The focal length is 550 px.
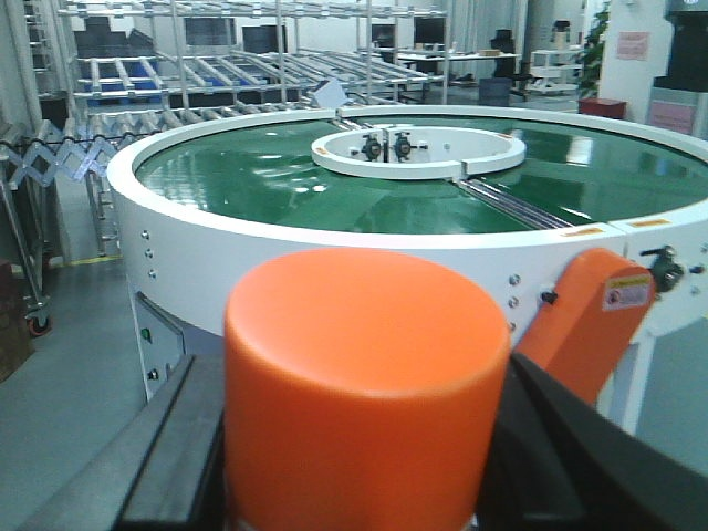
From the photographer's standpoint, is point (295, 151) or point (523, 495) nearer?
point (523, 495)

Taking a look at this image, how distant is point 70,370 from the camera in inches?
75.81

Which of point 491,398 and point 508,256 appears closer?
point 491,398

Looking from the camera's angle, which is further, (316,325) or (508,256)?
(508,256)

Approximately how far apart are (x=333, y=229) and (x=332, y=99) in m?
1.781

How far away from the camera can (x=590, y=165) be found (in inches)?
59.46

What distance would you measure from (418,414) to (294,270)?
0.121ft

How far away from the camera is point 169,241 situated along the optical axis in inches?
40.60

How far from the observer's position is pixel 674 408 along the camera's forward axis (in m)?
1.757

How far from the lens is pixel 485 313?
0.305 feet

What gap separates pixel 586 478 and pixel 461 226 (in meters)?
1.013

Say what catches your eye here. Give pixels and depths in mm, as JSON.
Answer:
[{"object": "orange capacitor", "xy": [365, 386], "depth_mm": 74}]

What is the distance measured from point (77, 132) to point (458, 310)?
243.1cm

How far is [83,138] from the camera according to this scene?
2083mm

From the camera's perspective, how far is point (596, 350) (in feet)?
2.835

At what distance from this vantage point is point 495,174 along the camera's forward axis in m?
1.431

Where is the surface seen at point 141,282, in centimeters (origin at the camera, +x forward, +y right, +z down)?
(116.4, -44.9, 7.5)

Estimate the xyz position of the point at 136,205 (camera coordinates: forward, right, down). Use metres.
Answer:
(1.088, -0.429, -0.085)
